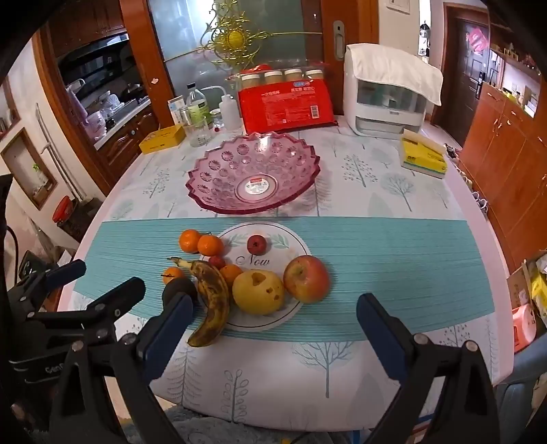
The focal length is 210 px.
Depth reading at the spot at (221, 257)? About 367 millimetres.
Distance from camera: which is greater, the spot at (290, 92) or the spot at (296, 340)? That would be the spot at (290, 92).
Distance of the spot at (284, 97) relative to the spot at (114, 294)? I'd say 625 millimetres.
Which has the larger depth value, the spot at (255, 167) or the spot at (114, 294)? The spot at (255, 167) is more distant.
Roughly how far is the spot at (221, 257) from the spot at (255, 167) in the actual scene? My estimate is 248 millimetres.
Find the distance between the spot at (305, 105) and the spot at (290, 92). Around 61 millimetres.
